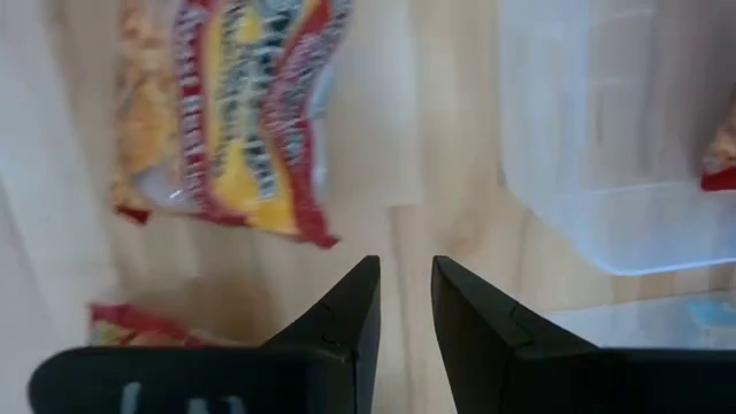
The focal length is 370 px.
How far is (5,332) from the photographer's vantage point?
7.83 inches

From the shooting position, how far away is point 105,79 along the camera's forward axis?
176 millimetres

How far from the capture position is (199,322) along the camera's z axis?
22.2 cm

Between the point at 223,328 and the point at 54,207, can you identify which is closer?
the point at 54,207

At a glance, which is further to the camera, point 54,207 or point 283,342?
point 54,207

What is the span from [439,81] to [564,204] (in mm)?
99

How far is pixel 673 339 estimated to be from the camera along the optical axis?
0.220 meters

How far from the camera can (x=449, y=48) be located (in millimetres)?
185

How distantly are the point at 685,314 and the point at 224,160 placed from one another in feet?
0.898

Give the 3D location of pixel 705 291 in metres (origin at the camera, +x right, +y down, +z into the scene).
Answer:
(0.213, 0.052, 0.237)

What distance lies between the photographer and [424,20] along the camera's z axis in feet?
0.594

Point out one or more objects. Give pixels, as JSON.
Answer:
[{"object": "clear bin", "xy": [622, 127]}]

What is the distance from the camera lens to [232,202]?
16.3 cm

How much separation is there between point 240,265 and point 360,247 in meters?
0.070

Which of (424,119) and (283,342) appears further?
(424,119)

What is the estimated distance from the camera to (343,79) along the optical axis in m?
0.189

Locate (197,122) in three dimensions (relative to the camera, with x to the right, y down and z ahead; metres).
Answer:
(-0.069, -0.035, 0.146)

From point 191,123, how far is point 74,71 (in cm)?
8.1
